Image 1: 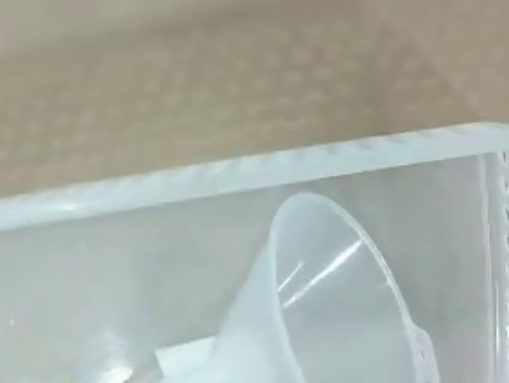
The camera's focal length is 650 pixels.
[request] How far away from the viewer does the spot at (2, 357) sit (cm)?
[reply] 29.0 cm
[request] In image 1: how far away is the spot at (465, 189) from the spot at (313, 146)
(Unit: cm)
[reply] 6.7 cm
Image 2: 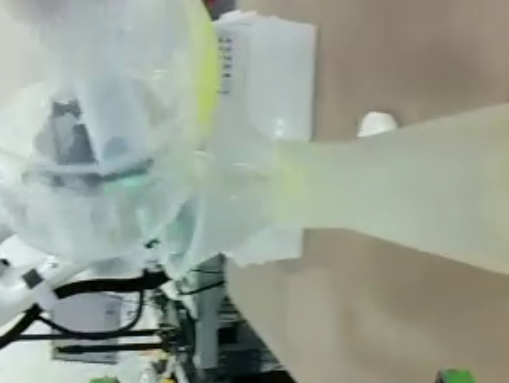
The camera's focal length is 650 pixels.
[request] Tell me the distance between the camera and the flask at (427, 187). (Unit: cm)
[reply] 32.9 cm
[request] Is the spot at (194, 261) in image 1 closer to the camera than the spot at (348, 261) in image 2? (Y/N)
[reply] Y
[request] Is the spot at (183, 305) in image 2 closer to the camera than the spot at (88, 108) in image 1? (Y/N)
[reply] N
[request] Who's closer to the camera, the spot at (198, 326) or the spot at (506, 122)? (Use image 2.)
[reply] The spot at (506, 122)
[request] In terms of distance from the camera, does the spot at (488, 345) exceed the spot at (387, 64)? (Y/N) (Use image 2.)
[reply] N
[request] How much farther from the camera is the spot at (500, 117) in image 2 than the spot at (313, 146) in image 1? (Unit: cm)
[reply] 10.4 cm
